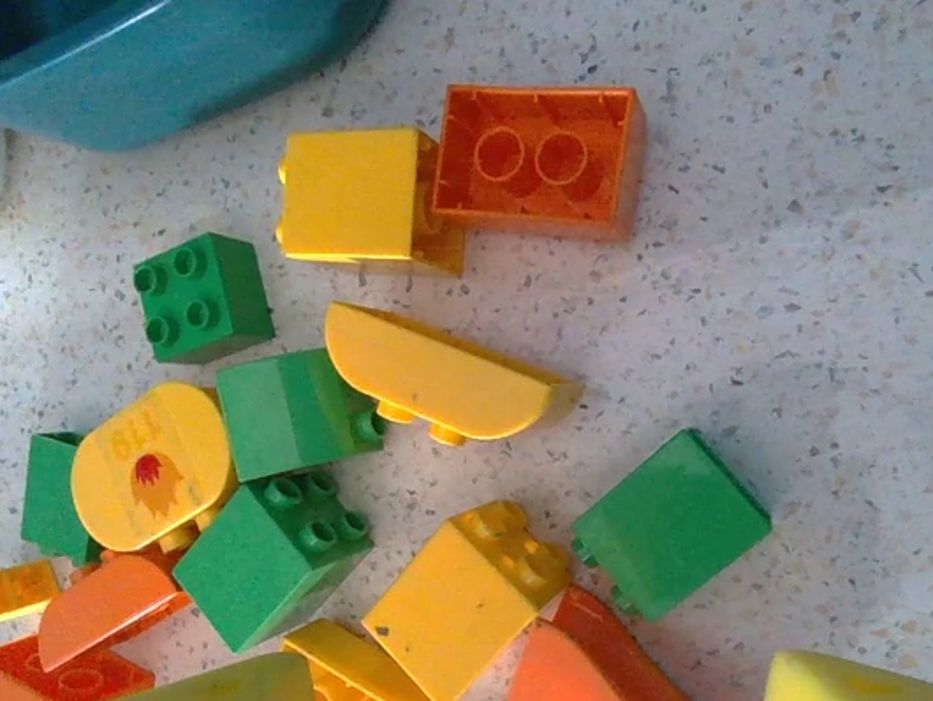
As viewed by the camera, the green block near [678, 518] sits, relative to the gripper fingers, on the right.
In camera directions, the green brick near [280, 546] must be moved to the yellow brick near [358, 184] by 1 inch right, 4 inches up and 1 inch back.
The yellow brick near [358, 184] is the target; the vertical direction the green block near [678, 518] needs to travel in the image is up.
